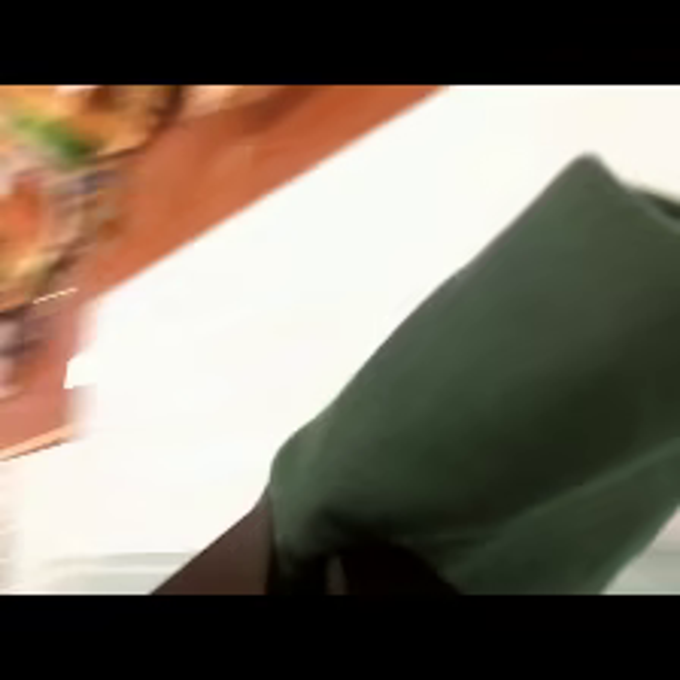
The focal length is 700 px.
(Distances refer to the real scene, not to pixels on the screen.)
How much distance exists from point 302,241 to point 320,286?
54mm

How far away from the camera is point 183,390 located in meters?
0.731

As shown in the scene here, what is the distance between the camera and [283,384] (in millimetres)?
614

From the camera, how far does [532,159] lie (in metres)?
0.458

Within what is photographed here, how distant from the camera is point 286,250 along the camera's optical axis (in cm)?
63.9

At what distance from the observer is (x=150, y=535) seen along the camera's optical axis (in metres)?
0.738

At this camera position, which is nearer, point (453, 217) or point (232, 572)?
point (232, 572)

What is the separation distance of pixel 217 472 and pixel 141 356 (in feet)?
0.681

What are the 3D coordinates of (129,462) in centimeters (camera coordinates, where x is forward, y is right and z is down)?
(79.2, -18.9, 9.6)

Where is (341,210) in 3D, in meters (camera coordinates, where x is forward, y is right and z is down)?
(0.596, 0.040, -0.143)

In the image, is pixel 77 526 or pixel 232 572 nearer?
pixel 232 572

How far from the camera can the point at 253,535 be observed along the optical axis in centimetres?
16.3

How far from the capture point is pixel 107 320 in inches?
35.07

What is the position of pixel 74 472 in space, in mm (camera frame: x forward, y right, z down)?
(890, -282, 120)

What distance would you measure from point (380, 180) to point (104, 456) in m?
0.477

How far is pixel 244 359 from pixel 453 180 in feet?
0.846

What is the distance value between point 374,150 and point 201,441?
0.321 m

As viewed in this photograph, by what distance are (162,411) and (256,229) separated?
22.4 centimetres

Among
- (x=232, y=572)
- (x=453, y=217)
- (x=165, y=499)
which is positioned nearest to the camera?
(x=232, y=572)

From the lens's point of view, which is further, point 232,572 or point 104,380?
point 104,380

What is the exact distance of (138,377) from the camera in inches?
31.80

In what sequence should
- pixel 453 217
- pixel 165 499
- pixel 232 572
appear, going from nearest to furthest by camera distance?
pixel 232 572 → pixel 453 217 → pixel 165 499

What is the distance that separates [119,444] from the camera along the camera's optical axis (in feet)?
2.672
